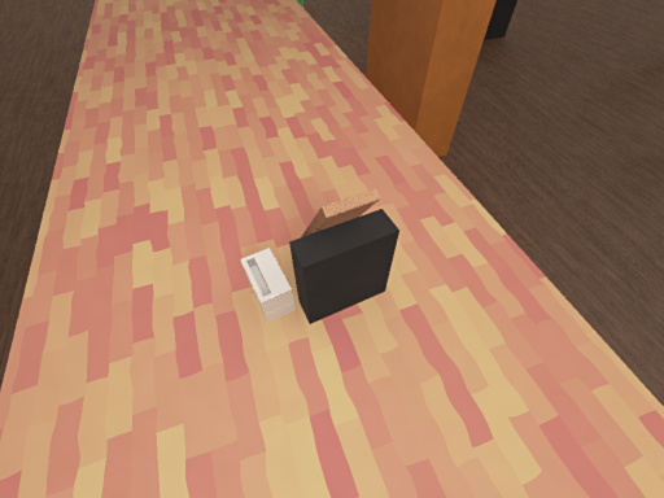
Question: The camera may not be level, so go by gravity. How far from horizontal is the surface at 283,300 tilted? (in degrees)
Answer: 89

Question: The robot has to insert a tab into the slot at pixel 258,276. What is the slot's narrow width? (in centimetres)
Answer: 1.0

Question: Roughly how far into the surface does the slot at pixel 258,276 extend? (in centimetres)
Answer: 1.6

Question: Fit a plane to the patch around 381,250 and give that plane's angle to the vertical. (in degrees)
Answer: 0

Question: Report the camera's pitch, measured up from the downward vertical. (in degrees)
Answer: 38

